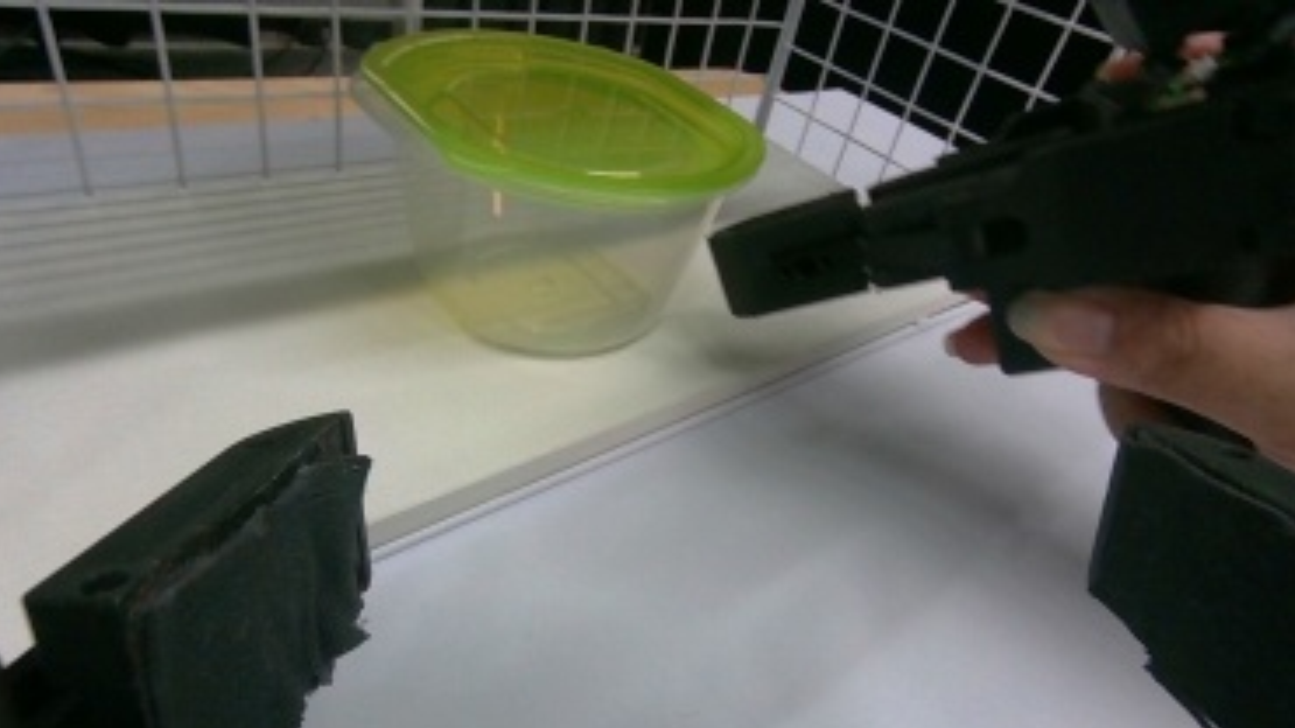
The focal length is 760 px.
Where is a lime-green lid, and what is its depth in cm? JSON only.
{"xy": [551, 117], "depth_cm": 23.1}
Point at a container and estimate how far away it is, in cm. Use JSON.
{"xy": [530, 281], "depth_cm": 19.8}
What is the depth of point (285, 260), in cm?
22.5
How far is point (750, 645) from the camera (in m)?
0.180
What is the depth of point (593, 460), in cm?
20.8
